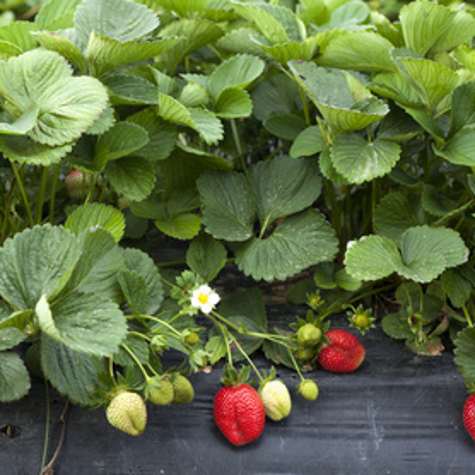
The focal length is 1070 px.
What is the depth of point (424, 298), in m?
0.76
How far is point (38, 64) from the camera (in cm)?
70.1
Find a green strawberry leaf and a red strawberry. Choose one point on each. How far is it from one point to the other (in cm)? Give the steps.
Green strawberry leaf: pixel (410, 258), depth ≈ 72.1 cm
Red strawberry: pixel (238, 410), depth ≈ 69.0 cm
Gap across the image ≈ 15.5 cm
Depth gap = 72.1 - 69.0 = 3.1 cm
Distance = sqrt(gap across the image^2 + depth gap^2) = sqrt(15.5^2 + 3.1^2) = 15.8 cm
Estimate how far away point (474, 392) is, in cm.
71.2
